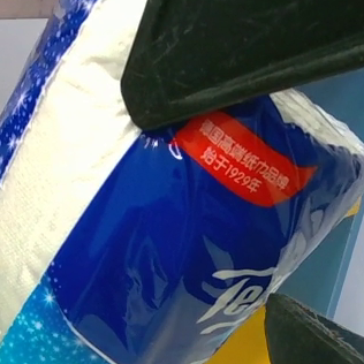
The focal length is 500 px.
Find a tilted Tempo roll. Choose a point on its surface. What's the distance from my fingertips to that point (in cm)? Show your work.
Where the fingertips would meet: at (115, 301), depth ≈ 14.9 cm
Tilted Tempo roll: at (142, 227), depth ≈ 12.0 cm
Ahead = object depth - fingertip depth = 12.0 - 14.9 = -2.9 cm
Right of the fingertips ≈ 0.7 cm
Down from the fingertips ≈ -2.1 cm
Distance = √(ahead² + right² + down²) = √((-2.9)² + 0.7² + (-2.1)²) = 3.6 cm
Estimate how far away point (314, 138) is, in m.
0.110
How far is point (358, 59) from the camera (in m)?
0.080
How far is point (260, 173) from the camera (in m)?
0.109
